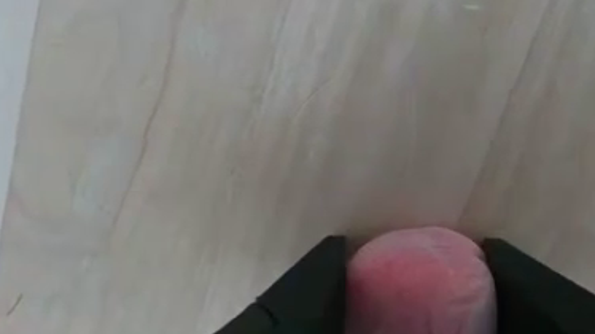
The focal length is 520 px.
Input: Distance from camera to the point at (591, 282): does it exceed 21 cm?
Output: No.
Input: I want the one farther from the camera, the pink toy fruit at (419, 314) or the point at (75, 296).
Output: The point at (75, 296).
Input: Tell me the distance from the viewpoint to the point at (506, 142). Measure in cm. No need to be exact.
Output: About 10 cm.
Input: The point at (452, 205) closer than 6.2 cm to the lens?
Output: No.
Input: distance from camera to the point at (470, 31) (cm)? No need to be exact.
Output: About 9 cm.
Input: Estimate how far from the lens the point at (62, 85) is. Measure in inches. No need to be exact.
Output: About 4 in.
